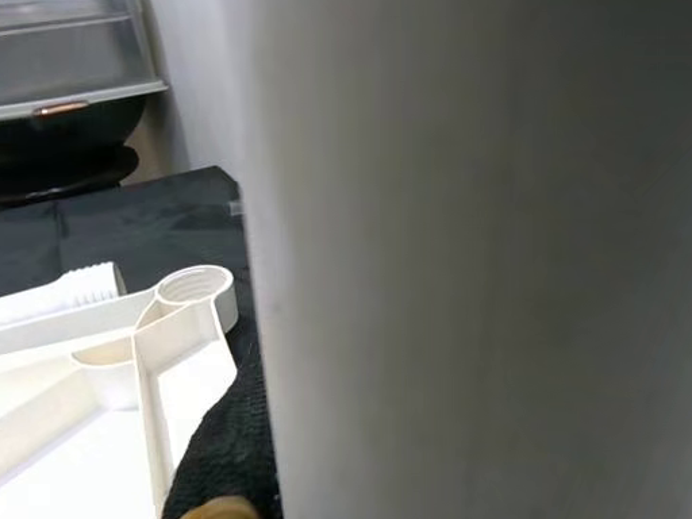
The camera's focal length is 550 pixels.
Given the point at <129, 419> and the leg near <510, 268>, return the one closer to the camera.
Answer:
The leg near <510, 268>
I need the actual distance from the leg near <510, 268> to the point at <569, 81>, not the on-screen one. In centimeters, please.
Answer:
~1.5 cm
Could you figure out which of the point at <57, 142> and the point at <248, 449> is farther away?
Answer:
The point at <57, 142>
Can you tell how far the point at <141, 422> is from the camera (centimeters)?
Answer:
~26.8 cm
